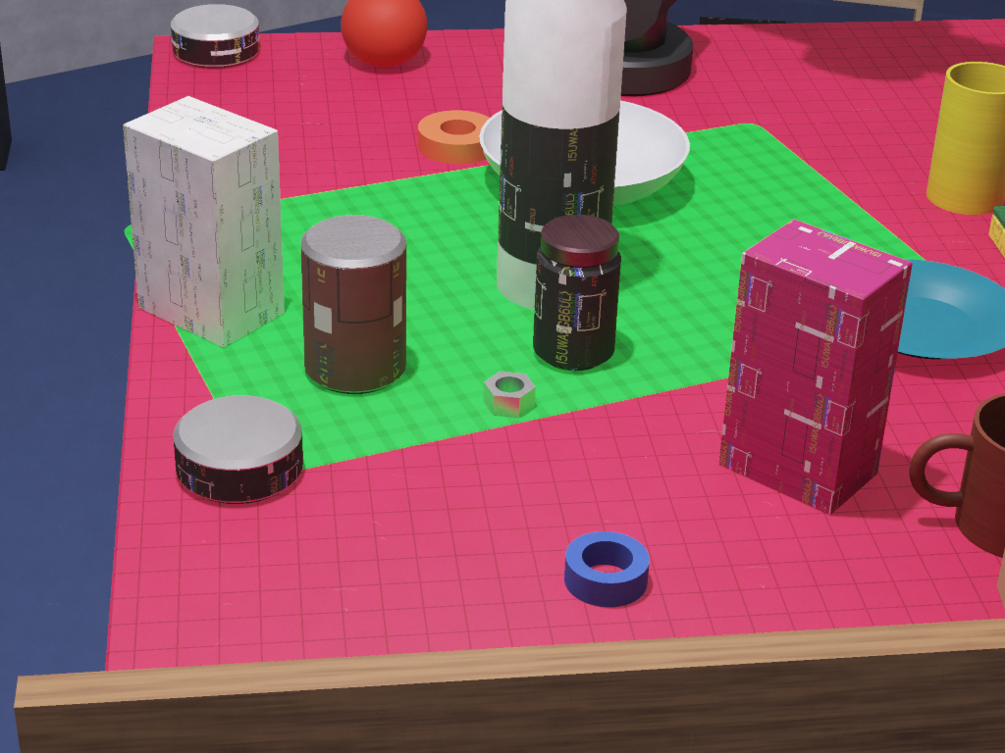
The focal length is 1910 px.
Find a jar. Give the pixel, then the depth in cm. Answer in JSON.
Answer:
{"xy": [576, 292], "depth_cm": 136.1}

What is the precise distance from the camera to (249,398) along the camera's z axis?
4.254 ft

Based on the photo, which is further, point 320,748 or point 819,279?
point 819,279

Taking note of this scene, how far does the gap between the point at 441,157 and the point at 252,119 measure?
0.19 metres

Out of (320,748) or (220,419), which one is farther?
(220,419)

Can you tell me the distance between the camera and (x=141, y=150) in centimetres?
137.6

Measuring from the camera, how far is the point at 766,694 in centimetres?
85.8

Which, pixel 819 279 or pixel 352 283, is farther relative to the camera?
pixel 352 283

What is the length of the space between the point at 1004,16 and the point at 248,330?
336.7 cm

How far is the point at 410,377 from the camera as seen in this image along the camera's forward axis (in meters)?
1.39

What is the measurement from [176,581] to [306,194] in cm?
52.7

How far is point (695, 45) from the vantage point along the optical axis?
192.7 centimetres

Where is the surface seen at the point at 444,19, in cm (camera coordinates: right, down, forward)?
(-13.1, -80.4, 429.7)

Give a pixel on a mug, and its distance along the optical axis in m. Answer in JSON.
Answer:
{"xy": [978, 478], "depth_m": 1.221}

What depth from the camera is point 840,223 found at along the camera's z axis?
1612 mm

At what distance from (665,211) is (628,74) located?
23.2 centimetres

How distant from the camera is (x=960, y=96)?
5.202 feet

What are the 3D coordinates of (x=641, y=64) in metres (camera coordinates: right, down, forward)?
(0.131, -0.294, 1.799)

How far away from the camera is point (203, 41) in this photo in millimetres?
1825
